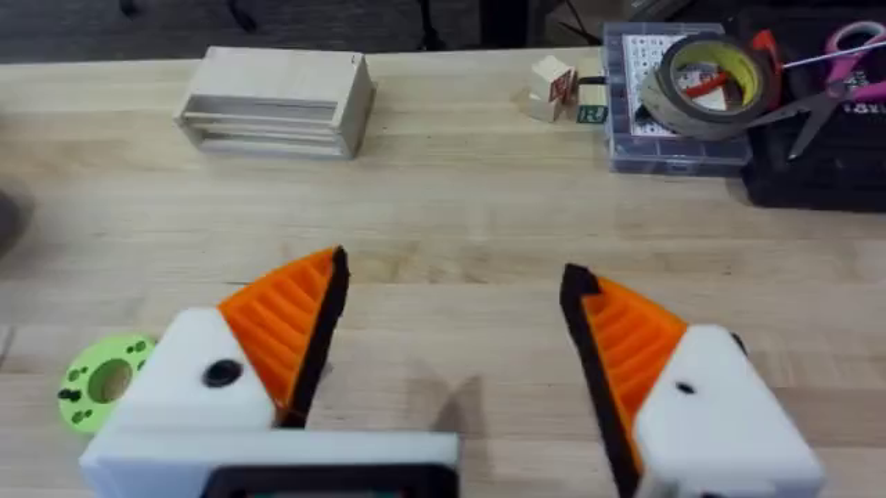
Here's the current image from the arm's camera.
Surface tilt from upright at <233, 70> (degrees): 89
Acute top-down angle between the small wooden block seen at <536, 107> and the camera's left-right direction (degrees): 55
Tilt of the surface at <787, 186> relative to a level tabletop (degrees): 87
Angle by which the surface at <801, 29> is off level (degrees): 1
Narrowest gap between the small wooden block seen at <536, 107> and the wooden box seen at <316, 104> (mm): 164
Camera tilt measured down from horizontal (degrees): 62
